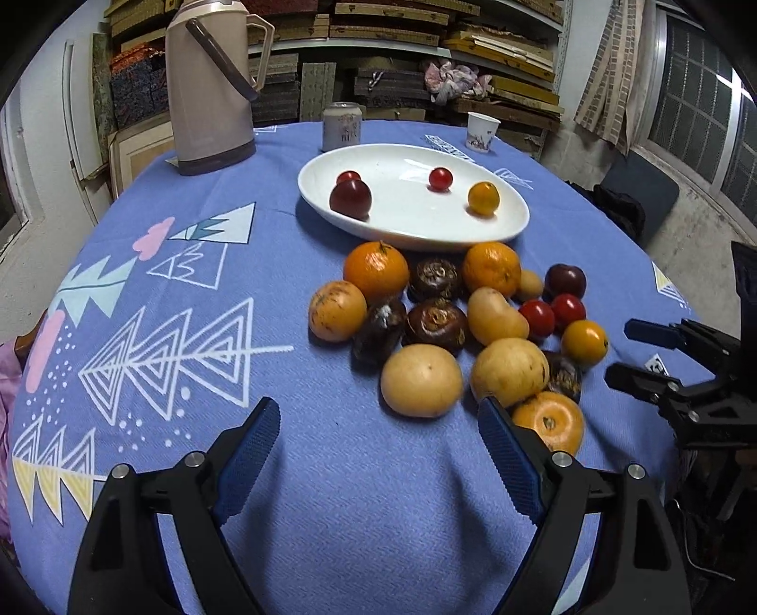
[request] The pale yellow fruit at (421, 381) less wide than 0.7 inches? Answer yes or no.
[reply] No.
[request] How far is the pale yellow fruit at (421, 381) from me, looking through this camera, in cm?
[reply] The depth is 14.1 centimeters.
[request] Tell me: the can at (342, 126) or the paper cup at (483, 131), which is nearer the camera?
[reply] The can is the nearer one.
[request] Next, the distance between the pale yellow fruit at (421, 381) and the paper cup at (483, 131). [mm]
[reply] Best guess: 588 millimeters.
